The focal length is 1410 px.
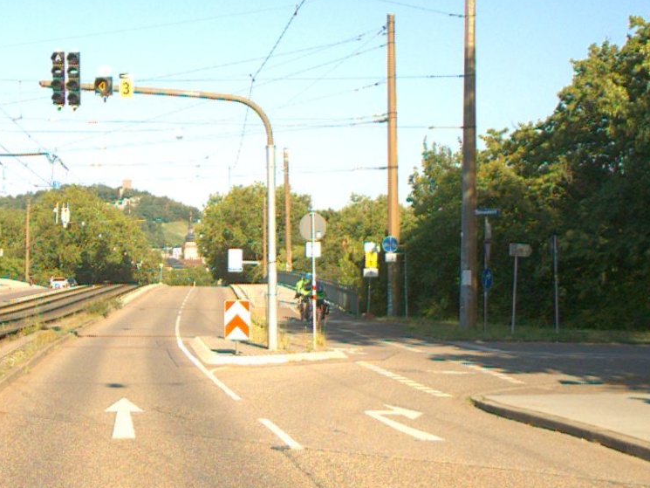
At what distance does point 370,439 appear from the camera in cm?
1423

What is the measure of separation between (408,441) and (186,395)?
5.95 m

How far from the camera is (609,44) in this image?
50590 millimetres

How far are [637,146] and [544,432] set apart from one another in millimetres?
31307

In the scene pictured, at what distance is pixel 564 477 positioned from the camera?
1154cm

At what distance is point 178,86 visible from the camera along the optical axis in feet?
99.6

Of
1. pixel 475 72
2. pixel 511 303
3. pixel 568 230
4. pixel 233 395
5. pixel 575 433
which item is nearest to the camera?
pixel 575 433

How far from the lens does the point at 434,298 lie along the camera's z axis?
55.6 m

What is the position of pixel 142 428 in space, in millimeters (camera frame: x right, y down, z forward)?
(-1922, 1858, 14778)

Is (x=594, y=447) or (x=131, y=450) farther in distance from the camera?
(x=594, y=447)

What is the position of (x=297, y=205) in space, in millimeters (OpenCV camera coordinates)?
(-564, -744, 28715)

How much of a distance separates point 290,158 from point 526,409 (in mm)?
12498

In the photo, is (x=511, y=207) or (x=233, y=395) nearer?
(x=233, y=395)

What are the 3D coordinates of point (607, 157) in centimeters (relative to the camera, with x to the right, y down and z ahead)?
(987, -289, 5175)

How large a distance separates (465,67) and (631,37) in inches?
310

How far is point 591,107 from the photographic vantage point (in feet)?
164

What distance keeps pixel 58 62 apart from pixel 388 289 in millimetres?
29328

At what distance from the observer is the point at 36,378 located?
22.3 meters

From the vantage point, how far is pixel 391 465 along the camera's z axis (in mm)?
12182

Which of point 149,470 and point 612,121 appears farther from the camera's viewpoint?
point 612,121

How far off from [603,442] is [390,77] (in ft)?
144

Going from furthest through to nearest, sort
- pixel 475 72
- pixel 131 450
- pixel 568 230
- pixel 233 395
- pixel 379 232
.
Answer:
1. pixel 379 232
2. pixel 568 230
3. pixel 475 72
4. pixel 233 395
5. pixel 131 450

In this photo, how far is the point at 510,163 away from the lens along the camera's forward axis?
52338mm
